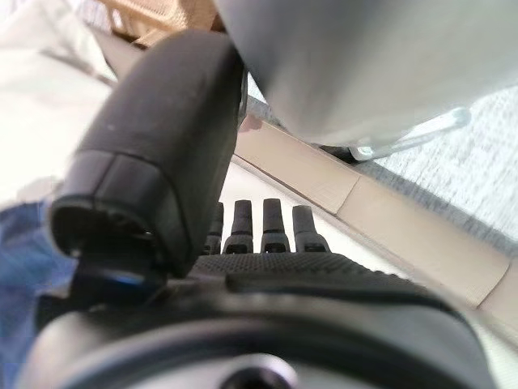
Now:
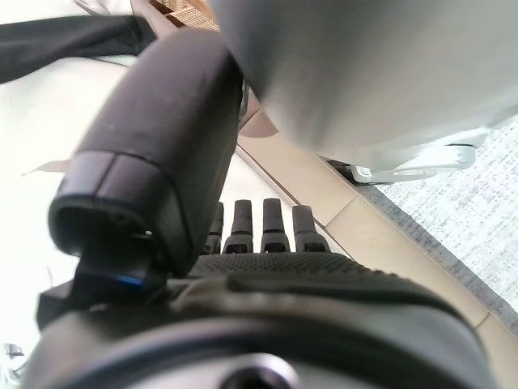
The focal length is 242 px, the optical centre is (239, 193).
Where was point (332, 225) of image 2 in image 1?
[342, 210]
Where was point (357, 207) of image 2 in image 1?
[363, 187]
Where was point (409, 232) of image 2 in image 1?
[417, 200]
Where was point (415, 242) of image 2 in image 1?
[425, 209]
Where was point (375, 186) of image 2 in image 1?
[374, 161]
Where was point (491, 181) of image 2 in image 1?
[485, 130]
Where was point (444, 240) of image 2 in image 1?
[453, 199]
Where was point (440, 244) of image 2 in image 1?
[449, 204]
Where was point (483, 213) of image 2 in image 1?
[484, 163]
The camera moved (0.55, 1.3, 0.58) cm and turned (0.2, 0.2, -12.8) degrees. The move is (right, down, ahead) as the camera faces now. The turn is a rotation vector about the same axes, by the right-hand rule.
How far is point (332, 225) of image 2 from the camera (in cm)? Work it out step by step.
In image 1: (342, 210)
Lens distortion: small
Corrected for the turn = (342, 210) rotated by (-0.2, -0.2, 12.8) degrees = (335, 233)
Shift in y = 233 - 225 = 8 px, too small to triangulate
Depth ≈ 34.8 cm
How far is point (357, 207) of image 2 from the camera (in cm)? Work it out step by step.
In image 1: (363, 187)
Lens distortion: small
Corrected for the turn = (363, 187) rotated by (-0.2, -0.2, 12.8) degrees = (360, 215)
Shift in y = 215 - 207 = 8 px, too small to triangulate
Depth ≈ 34.4 cm
